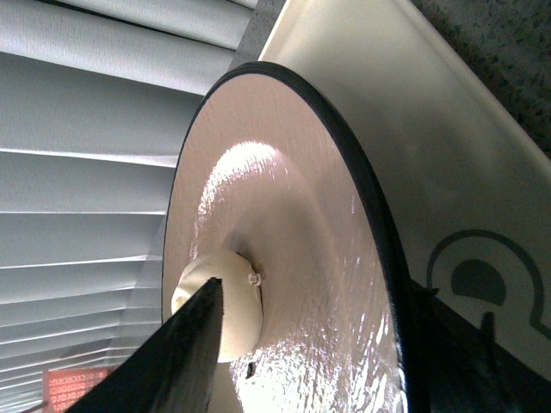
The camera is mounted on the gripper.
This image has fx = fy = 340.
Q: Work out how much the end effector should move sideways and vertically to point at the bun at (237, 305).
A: Left: 1.0 inches and down: 1.7 inches
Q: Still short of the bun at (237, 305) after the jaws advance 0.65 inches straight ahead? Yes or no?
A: Yes
